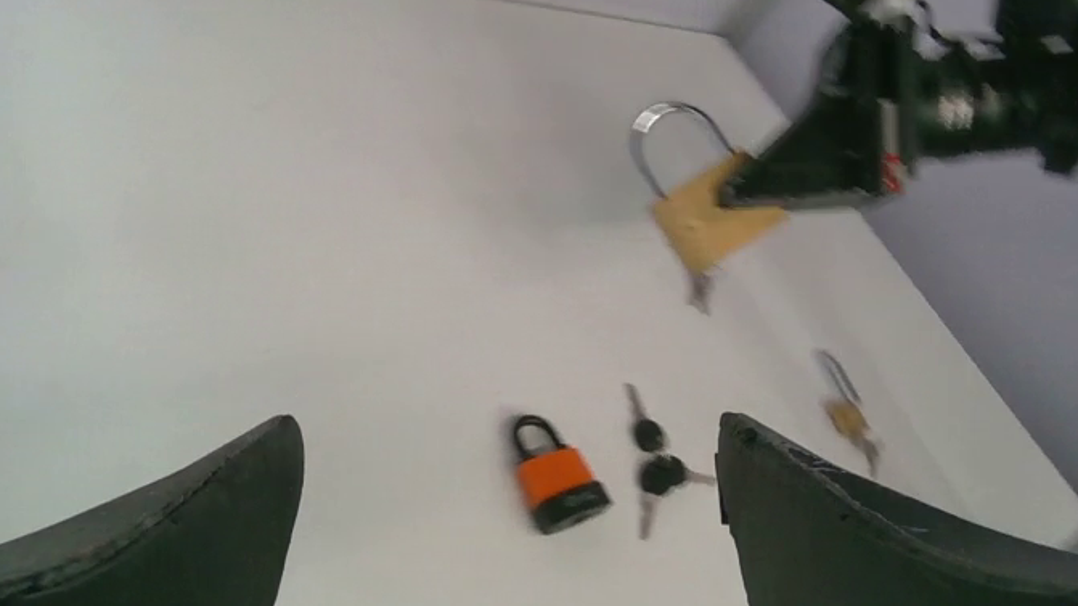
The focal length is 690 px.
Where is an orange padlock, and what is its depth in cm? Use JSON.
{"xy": [563, 494], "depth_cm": 38.9}
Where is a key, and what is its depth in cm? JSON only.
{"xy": [648, 434], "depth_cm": 46.6}
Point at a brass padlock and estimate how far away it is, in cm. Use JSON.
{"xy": [706, 229], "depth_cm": 40.2}
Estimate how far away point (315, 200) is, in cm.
45.9
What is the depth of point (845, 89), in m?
0.39
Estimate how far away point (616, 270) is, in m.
0.55
